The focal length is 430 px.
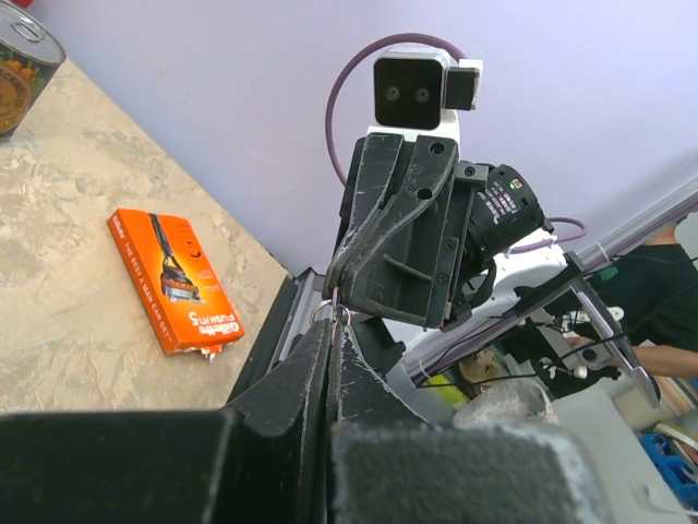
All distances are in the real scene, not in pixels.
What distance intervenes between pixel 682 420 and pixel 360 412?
10.098 feet

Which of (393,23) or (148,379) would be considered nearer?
(148,379)

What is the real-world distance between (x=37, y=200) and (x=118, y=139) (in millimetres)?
201

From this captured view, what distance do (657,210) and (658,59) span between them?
8.90 inches

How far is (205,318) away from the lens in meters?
0.47

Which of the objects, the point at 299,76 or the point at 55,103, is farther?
the point at 299,76

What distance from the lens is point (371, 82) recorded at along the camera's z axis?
0.64 metres

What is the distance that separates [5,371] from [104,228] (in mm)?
199

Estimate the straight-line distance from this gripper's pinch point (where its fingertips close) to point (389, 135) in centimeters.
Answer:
13.4

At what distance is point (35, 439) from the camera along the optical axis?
0.03m

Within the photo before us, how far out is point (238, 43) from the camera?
0.63 metres

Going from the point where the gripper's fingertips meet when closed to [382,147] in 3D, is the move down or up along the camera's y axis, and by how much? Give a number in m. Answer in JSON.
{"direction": "up", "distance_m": 0.089}

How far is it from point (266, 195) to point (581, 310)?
559 mm

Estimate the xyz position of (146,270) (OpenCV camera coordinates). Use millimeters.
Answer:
(-221, 5, 447)

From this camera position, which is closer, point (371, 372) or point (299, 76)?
point (371, 372)

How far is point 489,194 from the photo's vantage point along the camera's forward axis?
29.9 cm

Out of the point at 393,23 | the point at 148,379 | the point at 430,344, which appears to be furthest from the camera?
the point at 430,344

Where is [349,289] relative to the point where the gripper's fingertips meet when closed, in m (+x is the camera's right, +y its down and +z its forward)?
(0.006, -0.015, 0.008)

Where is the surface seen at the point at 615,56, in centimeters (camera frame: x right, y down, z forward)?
(37.5, -30.2, 60.8)

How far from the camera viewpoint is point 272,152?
699mm

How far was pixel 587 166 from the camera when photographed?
67.9 cm

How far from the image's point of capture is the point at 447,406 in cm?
88.3

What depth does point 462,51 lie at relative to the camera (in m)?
0.62

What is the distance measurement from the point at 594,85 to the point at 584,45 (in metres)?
0.06

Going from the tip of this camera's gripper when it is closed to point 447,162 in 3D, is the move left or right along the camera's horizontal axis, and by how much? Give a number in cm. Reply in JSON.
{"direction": "right", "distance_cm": 5.6}

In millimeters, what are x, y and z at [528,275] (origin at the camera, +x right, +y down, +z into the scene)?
(197, 12, 484)

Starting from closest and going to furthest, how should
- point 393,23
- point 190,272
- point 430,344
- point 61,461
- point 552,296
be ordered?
1. point 61,461
2. point 190,272
3. point 552,296
4. point 393,23
5. point 430,344
